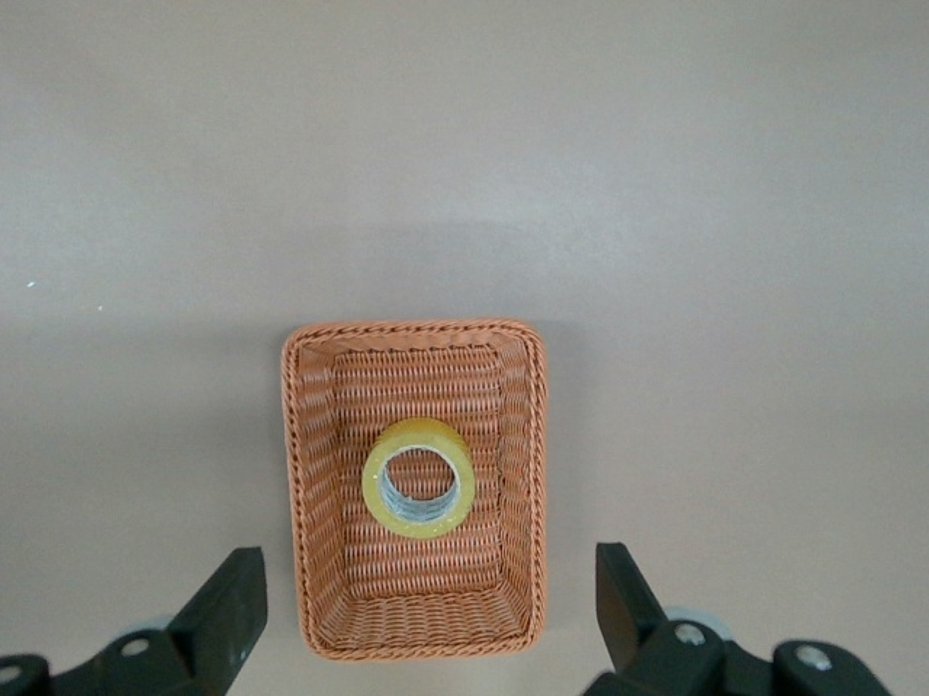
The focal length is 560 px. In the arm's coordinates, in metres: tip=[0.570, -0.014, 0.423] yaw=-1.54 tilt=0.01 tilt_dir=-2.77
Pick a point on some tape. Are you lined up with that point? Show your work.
Tape: pixel (414, 518)
Going straight down, the gripper lands at: (451, 357)
Offset right in the image ~ -0.039 m
Offset up in the image ~ -0.156 m
Image right, in the arm's axes = (cos(yaw), sin(yaw)) = (cos(-1.54), sin(-1.54)) = (0.031, -1.000)
Image up, in the arm's axes = (-sin(yaw), cos(yaw)) = (1.000, 0.031)
Move = offset right * image right + offset up * image up = -0.039 * (0.031, -1.000) + (-0.156) * (1.000, 0.031) = (-0.157, 0.034) m
New position = tip + move = (0.570, -0.014) + (-0.157, 0.034) = (0.413, 0.020) m
Length of the move = sqrt((-0.157)**2 + 0.034**2) = 0.161 m
Lined up (within 0.02 m)? 0.161 >= 0.02, so no
